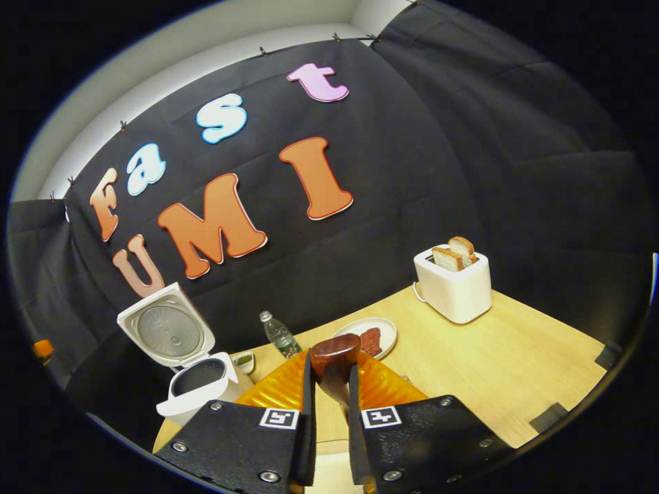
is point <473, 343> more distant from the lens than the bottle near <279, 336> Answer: no
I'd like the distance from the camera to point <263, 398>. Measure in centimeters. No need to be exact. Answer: 7 cm
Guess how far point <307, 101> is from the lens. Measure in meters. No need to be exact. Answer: 0.63 m
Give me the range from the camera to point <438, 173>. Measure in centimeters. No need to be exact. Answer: 71 cm
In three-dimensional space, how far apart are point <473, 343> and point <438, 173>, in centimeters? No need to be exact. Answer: 66 cm
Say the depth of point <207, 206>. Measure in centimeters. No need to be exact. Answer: 65 cm
